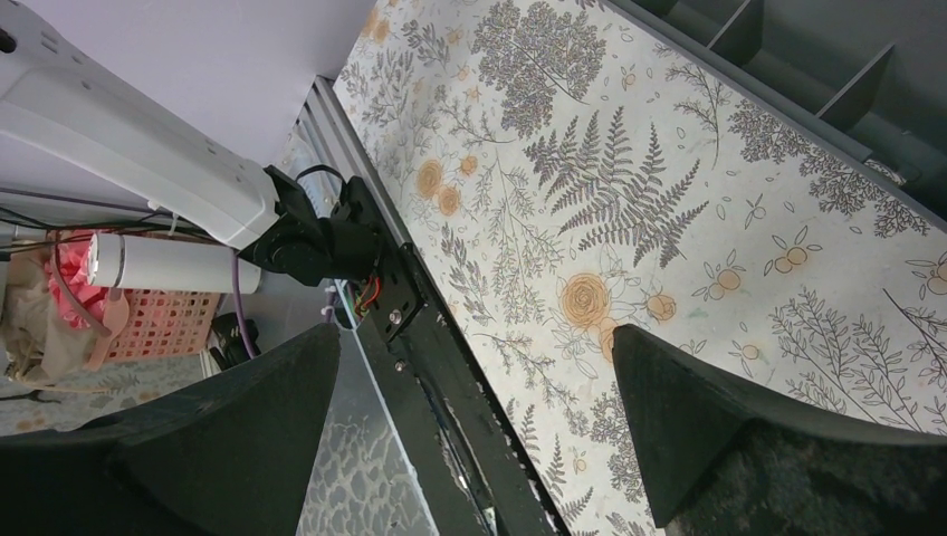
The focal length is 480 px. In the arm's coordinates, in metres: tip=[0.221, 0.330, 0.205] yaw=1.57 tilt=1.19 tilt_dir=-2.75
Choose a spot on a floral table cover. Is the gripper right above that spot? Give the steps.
Floral table cover: pixel (613, 200)
Going straight down, the gripper lands at: (706, 338)
Error right in the picture ≈ -0.055 m
Error up in the picture ≈ 0.097 m
Picture right, in the arm's axes = (cos(yaw), sin(yaw)) = (cos(1.57), sin(1.57)) = (0.001, 1.000)
Picture up, in the arm's axes = (-sin(yaw), cos(yaw)) = (-1.000, 0.001)
Move = error right * picture right + error up * picture up = -0.055 * (0.001, 1.000) + 0.097 * (-1.000, 0.001) = (-0.097, -0.055) m
Target = tip + move = (0.221, 0.330) + (-0.097, -0.055) = (0.124, 0.275) m
Distance to move = sqrt((-0.097)^2 + (-0.055)^2) = 0.112 m
Lined up (within 0.02 m)? 0.112 >= 0.02, so no
